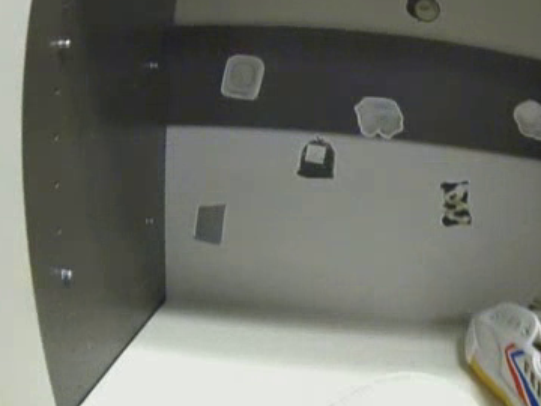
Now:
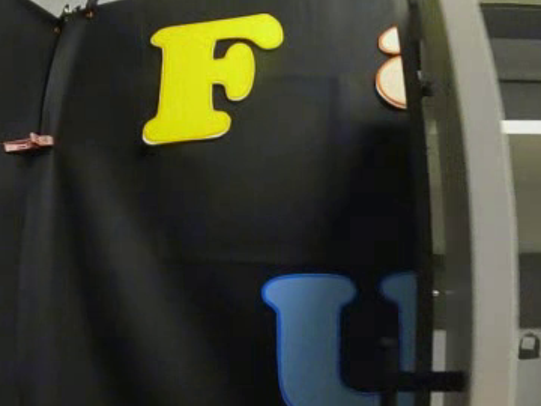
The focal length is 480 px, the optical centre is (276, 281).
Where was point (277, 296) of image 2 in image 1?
hidden
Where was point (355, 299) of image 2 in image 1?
hidden
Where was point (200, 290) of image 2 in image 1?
out of view
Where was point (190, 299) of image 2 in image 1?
out of view
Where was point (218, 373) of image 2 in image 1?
out of view
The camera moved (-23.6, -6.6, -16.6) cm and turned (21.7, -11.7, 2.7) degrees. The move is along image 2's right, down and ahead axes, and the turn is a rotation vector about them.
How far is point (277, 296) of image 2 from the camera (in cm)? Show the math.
Match in image 1: hidden, so can't triangulate
Estimated depth ≈ 82.8 cm
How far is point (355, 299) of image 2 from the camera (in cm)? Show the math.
Match in image 1: hidden, so can't triangulate
Estimated depth ≈ 80.5 cm
